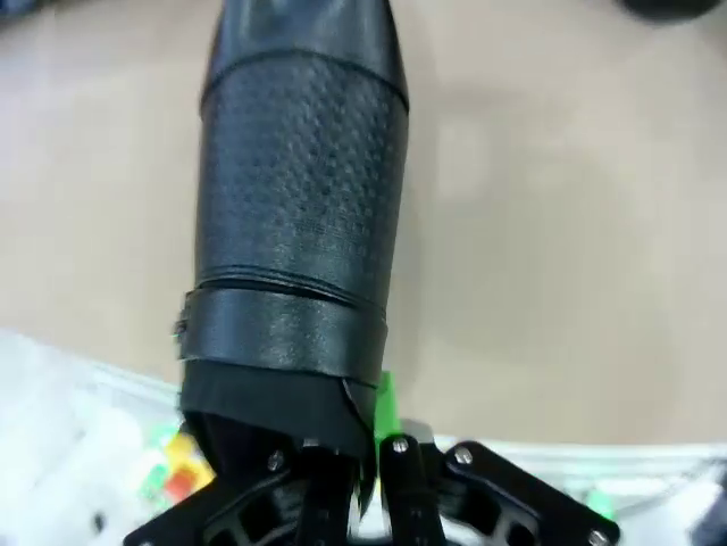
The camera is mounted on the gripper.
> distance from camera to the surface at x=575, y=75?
20.0 centimetres.
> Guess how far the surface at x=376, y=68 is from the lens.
11.1 centimetres.
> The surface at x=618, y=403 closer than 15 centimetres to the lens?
No.
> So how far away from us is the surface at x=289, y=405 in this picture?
9.9 centimetres.
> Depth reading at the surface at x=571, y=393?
26.4 centimetres.
